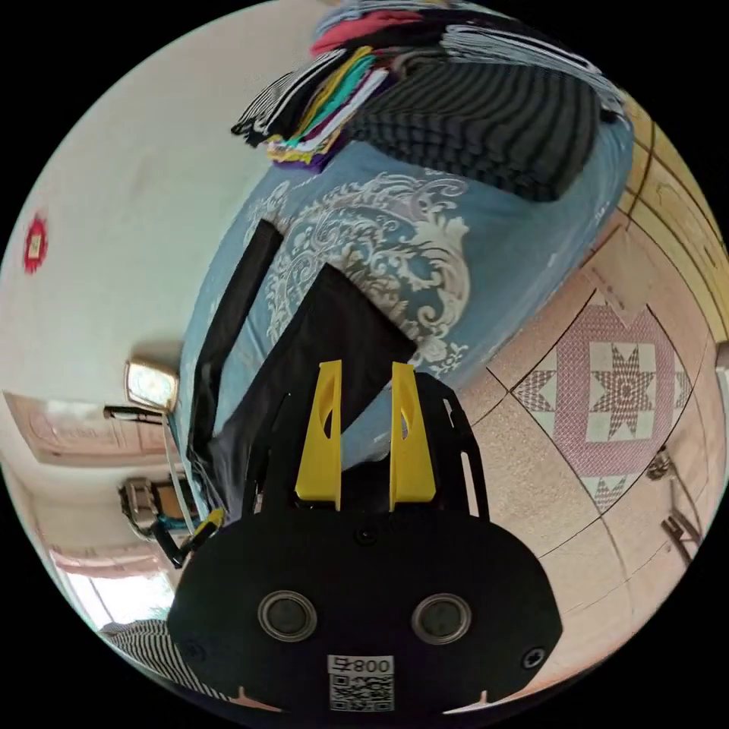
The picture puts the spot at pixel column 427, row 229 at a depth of 19.7 cm.
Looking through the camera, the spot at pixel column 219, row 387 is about 50.3 cm away.
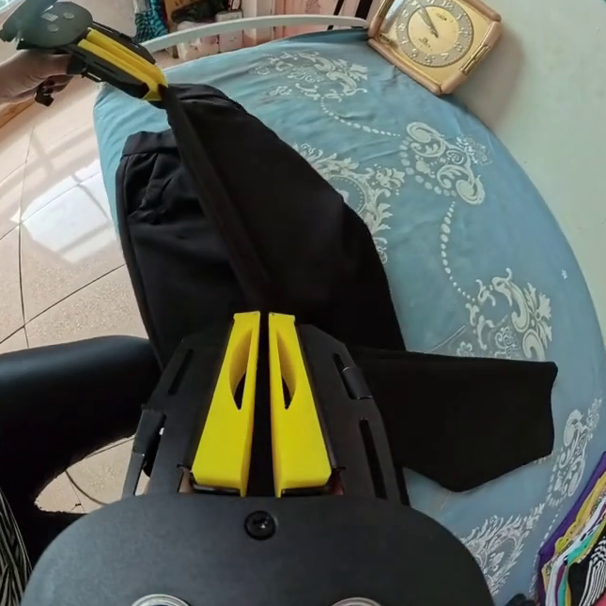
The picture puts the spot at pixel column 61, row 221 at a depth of 81.1 cm.
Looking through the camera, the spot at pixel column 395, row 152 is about 43.9 cm away.
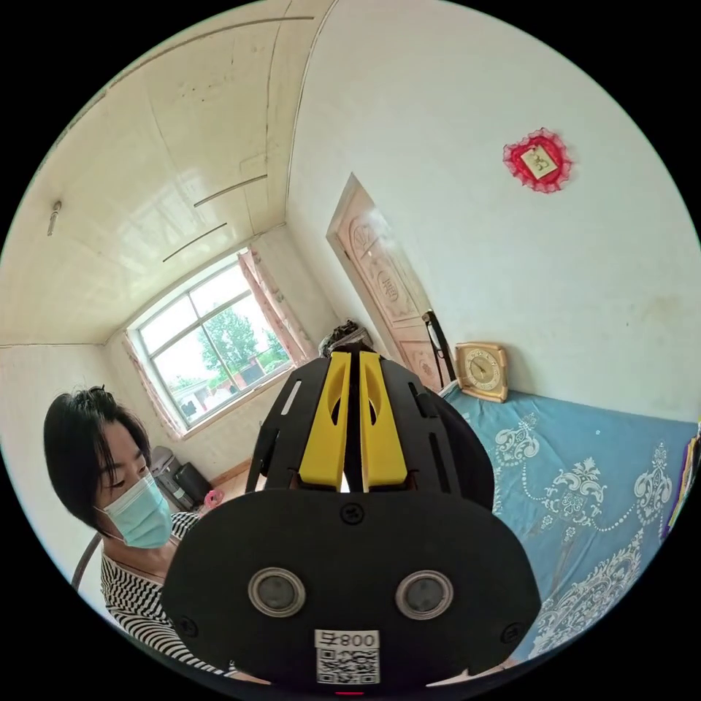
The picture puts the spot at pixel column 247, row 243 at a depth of 262.0 cm.
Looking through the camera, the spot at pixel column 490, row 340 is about 93.6 cm away.
